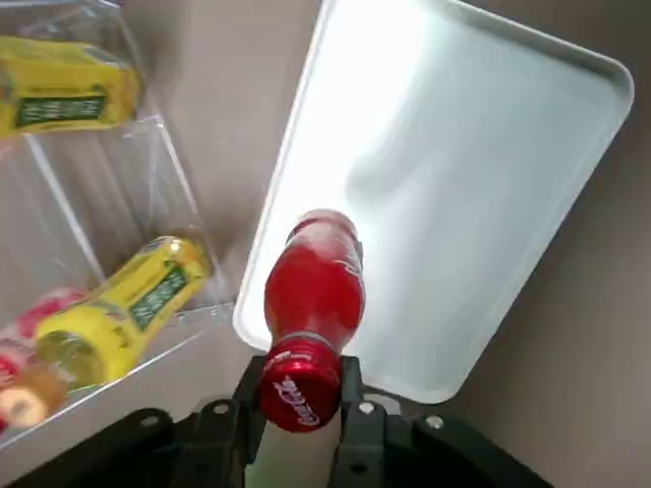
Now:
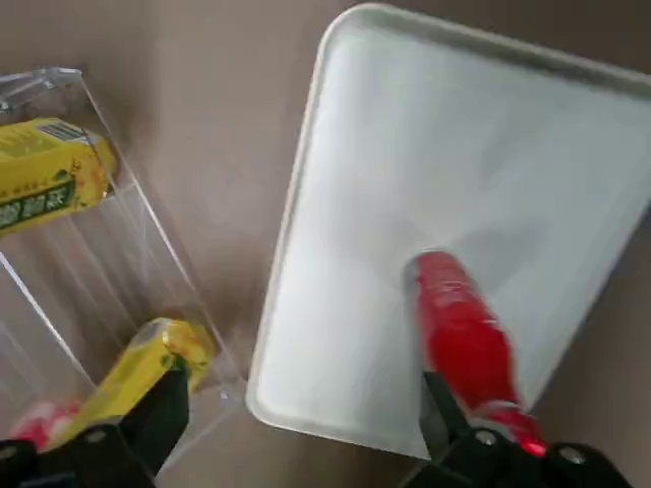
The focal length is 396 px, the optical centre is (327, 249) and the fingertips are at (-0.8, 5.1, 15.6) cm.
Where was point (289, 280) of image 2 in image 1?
[279, 214]
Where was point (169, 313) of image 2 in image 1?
[174, 233]
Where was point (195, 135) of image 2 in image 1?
[212, 75]
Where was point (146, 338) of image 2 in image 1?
[152, 248]
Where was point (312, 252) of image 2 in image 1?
[301, 192]
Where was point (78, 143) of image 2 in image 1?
[111, 67]
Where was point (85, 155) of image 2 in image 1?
[116, 77]
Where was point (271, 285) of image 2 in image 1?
[264, 218]
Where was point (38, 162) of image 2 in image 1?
[80, 72]
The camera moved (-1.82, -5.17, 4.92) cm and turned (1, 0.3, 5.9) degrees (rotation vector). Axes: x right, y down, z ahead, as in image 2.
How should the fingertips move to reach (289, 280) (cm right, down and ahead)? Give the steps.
Same point in image 1: (279, 214)
Lens distortion: small
Corrected for the turn = (279, 214) rotated by (-1, -0.3, -5.9) degrees = (274, 226)
Disparity in y = 226 - 280 = -54 px
Pixels from centre = 226 - 249 = -23 px
Depth = (focal length · move down - pixels from centre · move ahead) / disparity = (396 · (-5.17) - (-23) · 4.92) / (-54) = (-2047.32 - (-113.16)) / (-54) = -1934.16 / (-54) = 35.8 cm
Right of the camera = (x - centre x) · depth / focal length = (289 - 327) · 35.8 / 396 = -3.4 cm
Down from the camera = (y - centre y) · depth / focal length = (280 - 249) · 35.8 / 396 = 2.8 cm
Offset = (right, down, depth) - fingertips = (-3.4, 2.8, 35.8) - (-0.8, 5.1, 15.6) = (-2.6, -2.3, 20.2) cm
Would the fingertips close on that exact spot? no
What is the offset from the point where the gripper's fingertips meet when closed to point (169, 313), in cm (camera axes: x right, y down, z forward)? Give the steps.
Same point in image 1: (174, 233)
Lens distortion: small
Corrected for the turn = (174, 233) rotated by (-1, -0.3, -5.9) degrees = (171, 256)
Disparity in y = 256 - 313 = -57 px
Pixels from centre = 256 - 249 = 7 px
Depth = (focal length · move down - pixels from centre · move ahead) / disparity = (396 · (-5.17) - 7 · 4.92) / (-57) = (-2047.32 - 34.44) / (-57) = -2081.76 / (-57) = 36.5 cm
Right of the camera = (x - centre x) · depth / focal length = (169 - 327) · 36.5 / 396 = -14.6 cm
Down from the camera = (y - centre y) · depth / focal length = (313 - 249) · 36.5 / 396 = 5.9 cm
Offset = (right, down, depth) - fingertips = (-14.6, 5.9, 36.5) - (-0.8, 5.1, 15.6) = (-13.8, 0.8, 20.9) cm
Would the fingertips close on that exact spot? no
